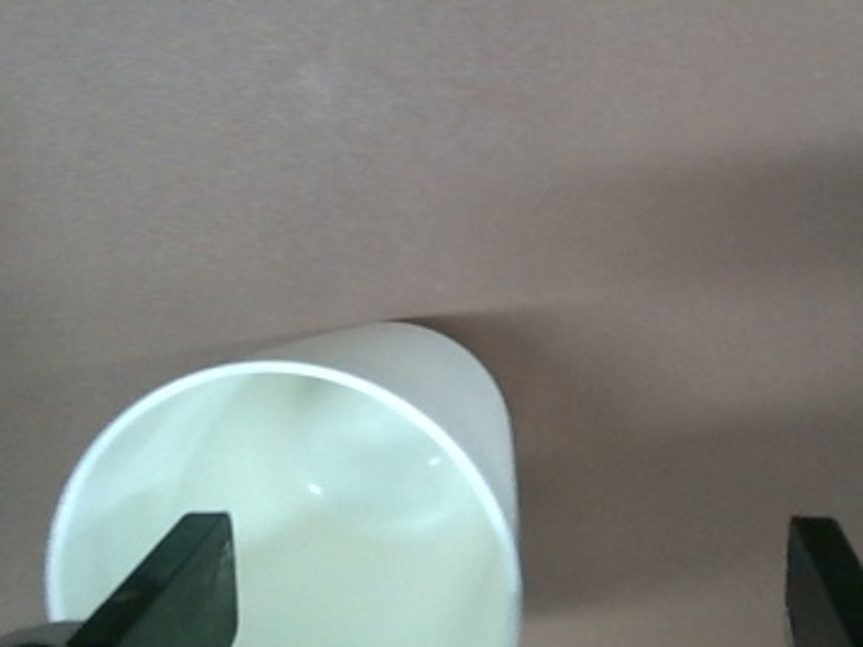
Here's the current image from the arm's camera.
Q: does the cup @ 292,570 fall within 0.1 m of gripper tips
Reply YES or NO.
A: YES
